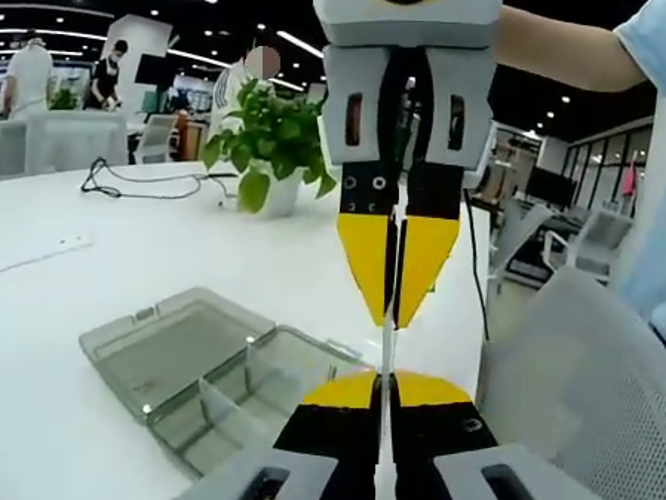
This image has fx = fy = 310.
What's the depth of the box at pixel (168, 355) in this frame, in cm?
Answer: 23.1 centimeters.
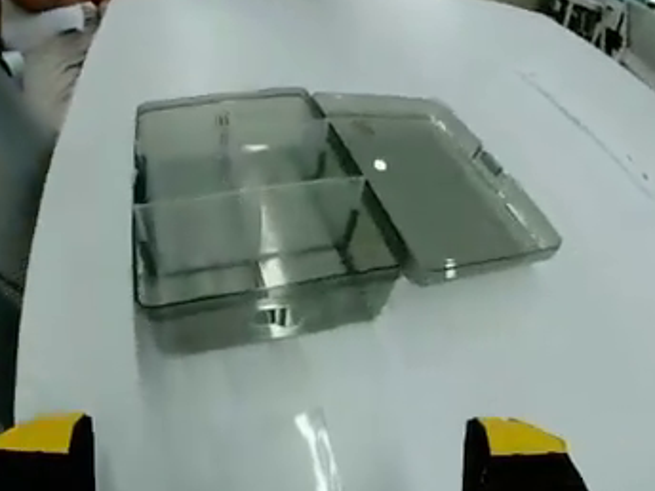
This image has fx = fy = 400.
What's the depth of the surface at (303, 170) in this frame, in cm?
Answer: 27.1 centimeters.
